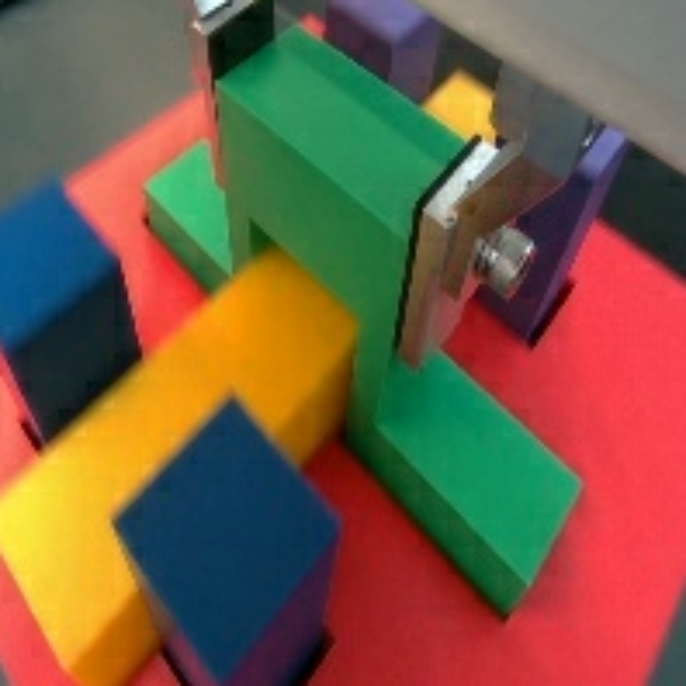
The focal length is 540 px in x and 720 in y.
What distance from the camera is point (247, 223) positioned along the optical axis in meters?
0.156

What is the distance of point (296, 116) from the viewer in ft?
0.430

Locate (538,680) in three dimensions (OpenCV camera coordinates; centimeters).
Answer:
(5.0, 6.6, 14.3)

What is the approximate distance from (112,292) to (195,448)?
0.144ft

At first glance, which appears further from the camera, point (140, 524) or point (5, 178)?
point (5, 178)

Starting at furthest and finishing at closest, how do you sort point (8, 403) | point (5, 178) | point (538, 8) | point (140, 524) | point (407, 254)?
1. point (5, 178)
2. point (8, 403)
3. point (407, 254)
4. point (140, 524)
5. point (538, 8)

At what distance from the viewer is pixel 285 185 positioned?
0.441ft

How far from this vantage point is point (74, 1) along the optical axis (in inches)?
14.50

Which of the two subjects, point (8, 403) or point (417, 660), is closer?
point (417, 660)

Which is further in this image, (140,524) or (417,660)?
(417,660)

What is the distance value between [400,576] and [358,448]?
3.2 centimetres

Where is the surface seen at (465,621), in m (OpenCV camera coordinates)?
(0.033, 0.057, 0.148)

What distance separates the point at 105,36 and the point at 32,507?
0.308 metres

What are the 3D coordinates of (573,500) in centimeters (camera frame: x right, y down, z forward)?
(6.1, 3.2, 14.9)

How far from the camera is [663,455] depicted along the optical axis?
17.9 centimetres

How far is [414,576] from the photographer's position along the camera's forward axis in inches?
5.97

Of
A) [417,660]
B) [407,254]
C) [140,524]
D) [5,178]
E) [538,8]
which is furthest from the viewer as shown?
[5,178]

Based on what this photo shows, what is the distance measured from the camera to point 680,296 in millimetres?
212

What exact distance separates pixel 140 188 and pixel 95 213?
0.76 inches

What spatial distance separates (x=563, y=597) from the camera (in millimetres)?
154

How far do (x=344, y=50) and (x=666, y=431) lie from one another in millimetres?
145

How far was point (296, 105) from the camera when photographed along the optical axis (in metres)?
0.133

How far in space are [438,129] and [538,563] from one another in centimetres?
8.4
